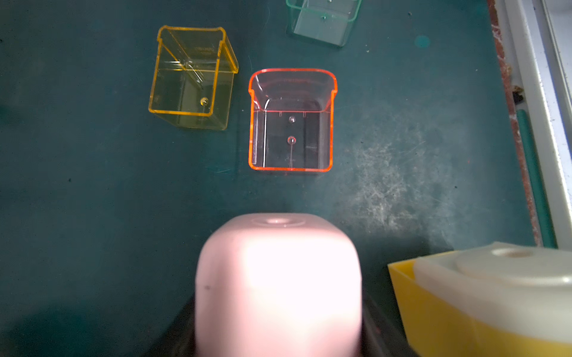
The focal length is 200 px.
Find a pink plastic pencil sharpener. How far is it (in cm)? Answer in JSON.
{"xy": [278, 278], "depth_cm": 6.5}
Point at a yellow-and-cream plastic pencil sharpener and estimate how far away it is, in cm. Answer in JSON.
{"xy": [480, 297], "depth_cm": 6.9}
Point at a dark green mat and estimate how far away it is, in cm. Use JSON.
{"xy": [92, 201], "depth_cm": 15.3}
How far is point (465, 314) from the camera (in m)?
0.073
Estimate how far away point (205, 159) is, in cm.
15.3
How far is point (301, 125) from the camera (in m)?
0.153
